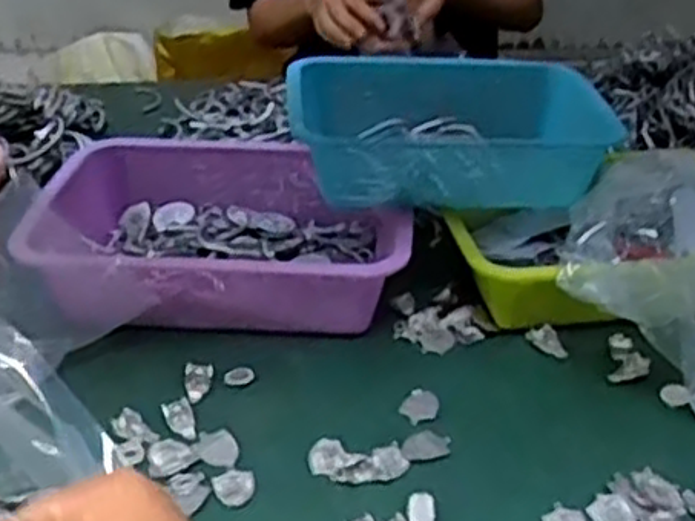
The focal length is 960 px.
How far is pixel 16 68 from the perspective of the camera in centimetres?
214.1

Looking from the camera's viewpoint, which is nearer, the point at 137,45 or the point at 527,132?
the point at 527,132

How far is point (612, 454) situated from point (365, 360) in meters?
0.201

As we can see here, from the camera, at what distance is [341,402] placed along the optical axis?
0.695 metres

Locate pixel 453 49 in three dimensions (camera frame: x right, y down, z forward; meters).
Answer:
(0.143, -0.284, 1.291)

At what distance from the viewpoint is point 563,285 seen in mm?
691

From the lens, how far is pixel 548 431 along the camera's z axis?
2.217ft

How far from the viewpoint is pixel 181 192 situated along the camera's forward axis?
90.0 cm

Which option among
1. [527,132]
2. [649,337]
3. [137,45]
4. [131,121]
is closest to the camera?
[649,337]

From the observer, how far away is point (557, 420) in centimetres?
68.4

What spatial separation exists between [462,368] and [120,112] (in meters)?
0.596

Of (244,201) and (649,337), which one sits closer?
(649,337)

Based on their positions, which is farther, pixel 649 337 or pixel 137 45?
pixel 137 45

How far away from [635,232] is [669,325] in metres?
0.100

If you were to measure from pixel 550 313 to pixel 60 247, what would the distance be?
0.373 meters

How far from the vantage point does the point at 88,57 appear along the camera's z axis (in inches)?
77.33

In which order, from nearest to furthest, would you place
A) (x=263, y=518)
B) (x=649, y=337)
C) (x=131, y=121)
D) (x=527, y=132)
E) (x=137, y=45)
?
(x=263, y=518) → (x=649, y=337) → (x=527, y=132) → (x=131, y=121) → (x=137, y=45)

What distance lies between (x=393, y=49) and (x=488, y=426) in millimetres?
592

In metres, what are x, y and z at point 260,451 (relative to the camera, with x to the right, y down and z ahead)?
(-0.058, 0.128, 0.645)

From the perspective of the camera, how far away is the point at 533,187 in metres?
0.780

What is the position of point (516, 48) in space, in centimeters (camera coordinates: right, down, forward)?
(39.4, -49.6, 223.4)

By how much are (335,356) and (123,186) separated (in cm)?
28.0

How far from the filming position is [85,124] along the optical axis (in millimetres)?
1089
